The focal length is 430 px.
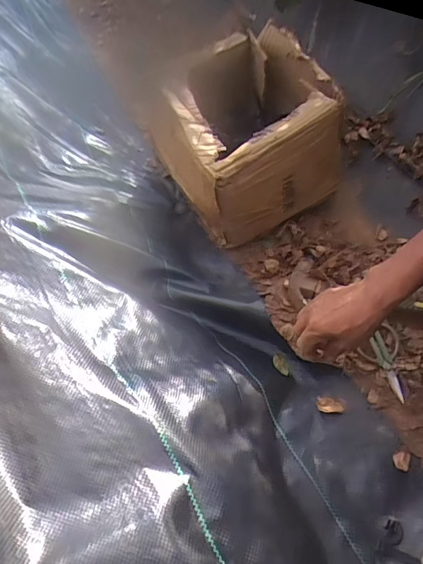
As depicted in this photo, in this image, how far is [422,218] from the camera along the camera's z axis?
748 mm

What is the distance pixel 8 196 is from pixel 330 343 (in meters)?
0.589

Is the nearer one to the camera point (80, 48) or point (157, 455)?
point (157, 455)

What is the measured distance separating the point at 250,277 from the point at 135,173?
1.118 feet

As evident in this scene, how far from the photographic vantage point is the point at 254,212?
720 millimetres

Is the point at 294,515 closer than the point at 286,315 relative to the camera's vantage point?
Yes

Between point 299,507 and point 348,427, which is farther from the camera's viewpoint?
point 348,427

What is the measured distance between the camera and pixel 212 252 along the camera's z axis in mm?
783

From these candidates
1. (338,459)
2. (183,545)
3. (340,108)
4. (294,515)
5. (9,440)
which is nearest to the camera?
(183,545)

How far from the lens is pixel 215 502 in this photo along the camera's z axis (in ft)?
1.552

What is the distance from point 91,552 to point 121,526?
34 mm

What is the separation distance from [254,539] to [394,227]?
0.552m

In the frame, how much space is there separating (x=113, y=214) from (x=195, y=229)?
6.31 inches

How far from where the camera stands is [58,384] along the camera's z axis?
504 mm

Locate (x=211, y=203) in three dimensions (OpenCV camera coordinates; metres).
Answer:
(-0.001, -0.124, 0.675)

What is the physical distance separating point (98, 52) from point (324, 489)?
1112mm

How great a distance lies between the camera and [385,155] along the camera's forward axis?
2.657ft

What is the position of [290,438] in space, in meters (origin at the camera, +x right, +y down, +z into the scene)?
(0.110, 0.217, 0.597)

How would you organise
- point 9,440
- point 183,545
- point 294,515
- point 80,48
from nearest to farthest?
point 183,545 < point 9,440 < point 294,515 < point 80,48

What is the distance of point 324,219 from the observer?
820 mm

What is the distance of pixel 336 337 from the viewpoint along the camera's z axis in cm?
53.1

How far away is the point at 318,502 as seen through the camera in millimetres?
547

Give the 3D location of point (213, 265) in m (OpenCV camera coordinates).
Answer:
(0.003, -0.030, 0.761)
